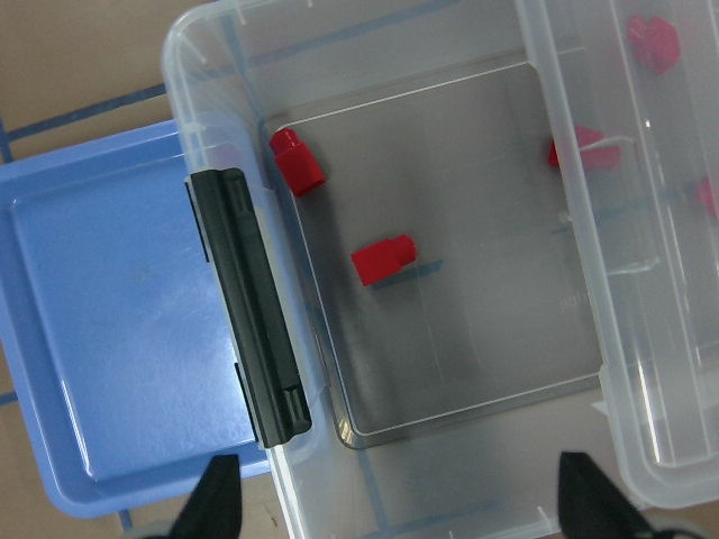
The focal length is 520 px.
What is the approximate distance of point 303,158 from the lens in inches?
18.13

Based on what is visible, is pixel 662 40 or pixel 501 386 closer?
pixel 662 40

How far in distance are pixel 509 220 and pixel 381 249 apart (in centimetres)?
13.4

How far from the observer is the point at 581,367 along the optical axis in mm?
504

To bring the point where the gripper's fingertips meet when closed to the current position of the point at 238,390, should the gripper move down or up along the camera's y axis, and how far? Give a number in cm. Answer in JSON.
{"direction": "down", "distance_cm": 5.8}

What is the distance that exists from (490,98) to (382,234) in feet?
0.54

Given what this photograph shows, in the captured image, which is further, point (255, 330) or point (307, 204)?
point (307, 204)

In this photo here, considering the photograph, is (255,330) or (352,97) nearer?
(255,330)

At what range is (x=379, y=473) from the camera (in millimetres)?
505

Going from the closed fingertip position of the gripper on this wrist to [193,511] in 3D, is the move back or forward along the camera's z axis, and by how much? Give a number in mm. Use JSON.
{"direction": "back", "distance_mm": 47}

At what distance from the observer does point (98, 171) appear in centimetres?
48.4

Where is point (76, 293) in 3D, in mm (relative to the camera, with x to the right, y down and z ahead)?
(-274, 24, 496)

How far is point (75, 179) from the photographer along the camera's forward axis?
1.595ft

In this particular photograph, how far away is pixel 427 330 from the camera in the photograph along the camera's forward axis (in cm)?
50.2

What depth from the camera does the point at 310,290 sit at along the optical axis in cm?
49.6

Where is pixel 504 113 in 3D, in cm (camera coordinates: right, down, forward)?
(13.4, -14.8, 49.7)

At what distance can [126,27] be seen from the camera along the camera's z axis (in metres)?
0.49

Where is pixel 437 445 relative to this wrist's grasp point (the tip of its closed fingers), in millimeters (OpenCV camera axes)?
(59, 113, 345)

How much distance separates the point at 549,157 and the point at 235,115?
292mm

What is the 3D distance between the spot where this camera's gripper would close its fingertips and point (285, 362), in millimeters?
187

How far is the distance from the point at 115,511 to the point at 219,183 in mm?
348

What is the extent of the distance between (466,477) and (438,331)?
146mm

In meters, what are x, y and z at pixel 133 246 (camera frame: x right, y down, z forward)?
(-0.220, -0.021, 0.495)

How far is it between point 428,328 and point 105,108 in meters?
0.37

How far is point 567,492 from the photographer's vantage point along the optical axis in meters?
0.14
